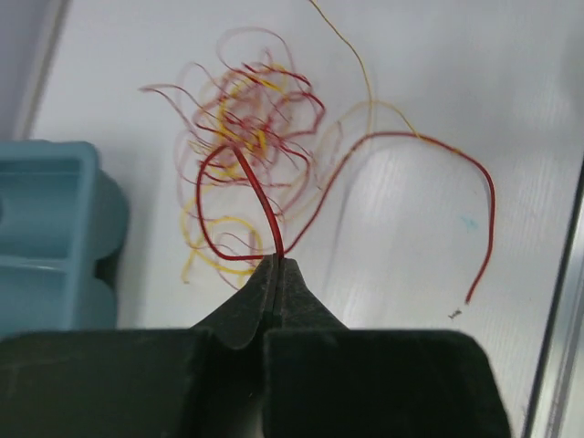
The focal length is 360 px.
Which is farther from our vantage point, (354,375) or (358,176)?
(358,176)

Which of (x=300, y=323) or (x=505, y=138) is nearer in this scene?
(x=300, y=323)

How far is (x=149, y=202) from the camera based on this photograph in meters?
0.45

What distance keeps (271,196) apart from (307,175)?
4.7 centimetres

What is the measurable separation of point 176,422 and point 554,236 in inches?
14.41

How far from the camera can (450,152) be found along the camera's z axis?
0.35 meters

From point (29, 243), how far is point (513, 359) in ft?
1.93

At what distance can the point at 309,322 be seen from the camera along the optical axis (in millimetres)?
81

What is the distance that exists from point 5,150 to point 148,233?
18.7cm

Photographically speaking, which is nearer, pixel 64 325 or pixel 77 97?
pixel 64 325

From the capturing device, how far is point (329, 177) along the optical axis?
15.00 inches

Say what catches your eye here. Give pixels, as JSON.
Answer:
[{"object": "red cable", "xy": [395, 134]}]

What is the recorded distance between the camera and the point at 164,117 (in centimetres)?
46.2

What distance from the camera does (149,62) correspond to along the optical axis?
0.48 meters

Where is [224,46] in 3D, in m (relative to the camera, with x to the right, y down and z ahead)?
(-0.088, -0.225, 0.447)

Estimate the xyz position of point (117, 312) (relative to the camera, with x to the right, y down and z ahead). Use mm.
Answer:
(-221, 110, 443)

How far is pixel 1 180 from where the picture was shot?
47.9cm

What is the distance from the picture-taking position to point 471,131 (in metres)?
0.34
